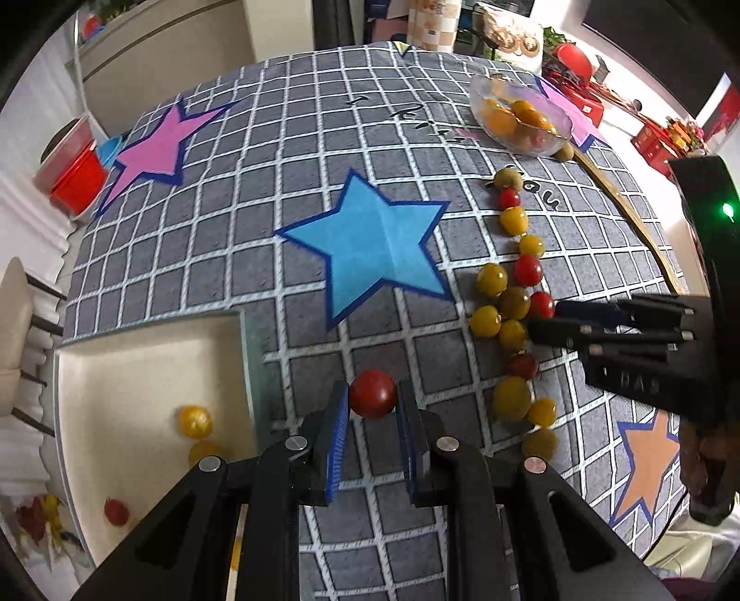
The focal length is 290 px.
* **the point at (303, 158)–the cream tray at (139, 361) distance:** 21.3 centimetres
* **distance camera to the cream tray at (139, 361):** 15.7 centimetres
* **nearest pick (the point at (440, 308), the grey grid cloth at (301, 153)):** The point at (440, 308)
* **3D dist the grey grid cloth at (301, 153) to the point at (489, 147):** 18.4 centimetres
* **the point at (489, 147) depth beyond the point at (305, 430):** 15.0 centimetres
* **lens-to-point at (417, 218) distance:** 20.1 centimetres
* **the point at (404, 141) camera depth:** 22.8 centimetres
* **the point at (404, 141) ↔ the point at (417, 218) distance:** 9.4 centimetres
